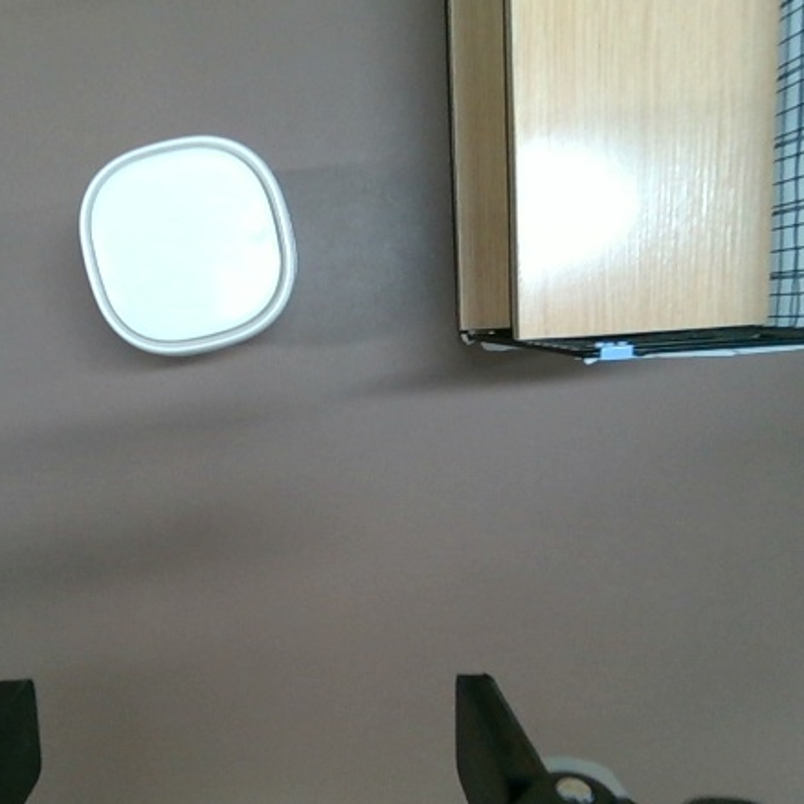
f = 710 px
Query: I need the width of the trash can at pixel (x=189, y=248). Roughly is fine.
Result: 13 centimetres.
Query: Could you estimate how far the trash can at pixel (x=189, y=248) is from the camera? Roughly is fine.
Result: 44 centimetres.
